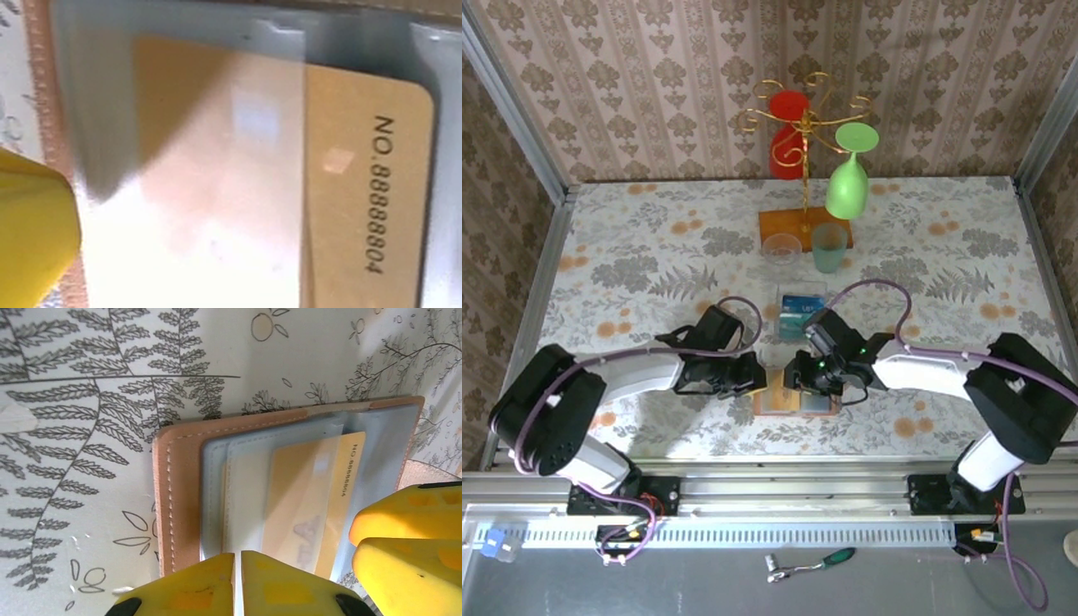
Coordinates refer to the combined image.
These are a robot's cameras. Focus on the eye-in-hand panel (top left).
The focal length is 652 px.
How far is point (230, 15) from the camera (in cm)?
10.5
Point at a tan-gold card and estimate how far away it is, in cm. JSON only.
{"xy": [366, 190], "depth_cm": 10.0}
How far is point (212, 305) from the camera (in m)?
0.130
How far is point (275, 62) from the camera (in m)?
0.102
